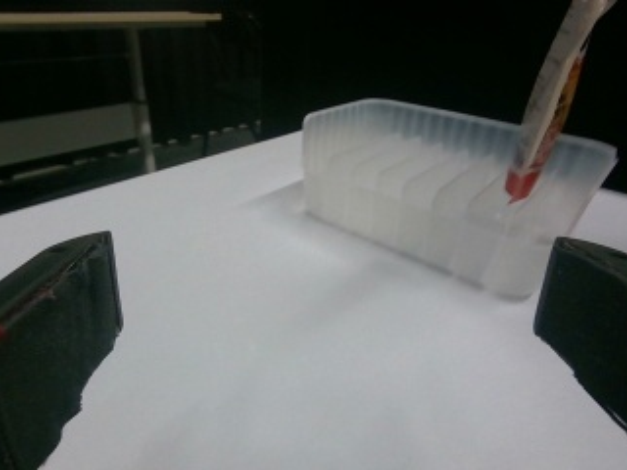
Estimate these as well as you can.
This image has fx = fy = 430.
The estimated width of the bin at <420, 196> is 8.5 inches.
The camera sees the bin at <420, 196> at a depth of 12.9 inches.
